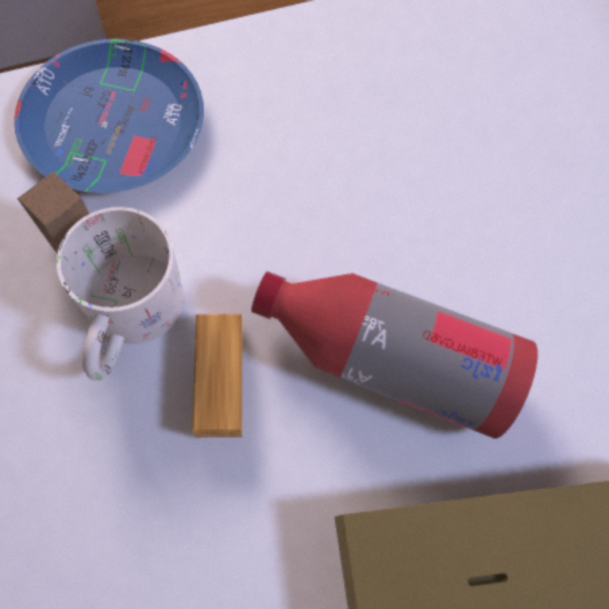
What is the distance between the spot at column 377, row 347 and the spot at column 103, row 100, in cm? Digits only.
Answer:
31.1
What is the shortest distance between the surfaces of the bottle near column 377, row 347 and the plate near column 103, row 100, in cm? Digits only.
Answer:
12.2
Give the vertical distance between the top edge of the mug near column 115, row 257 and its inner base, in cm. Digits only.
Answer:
6.1
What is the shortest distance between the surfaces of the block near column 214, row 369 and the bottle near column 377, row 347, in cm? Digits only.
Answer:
0.8
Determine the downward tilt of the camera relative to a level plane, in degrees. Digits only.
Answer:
68
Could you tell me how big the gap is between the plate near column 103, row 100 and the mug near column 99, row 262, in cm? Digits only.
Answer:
5.0
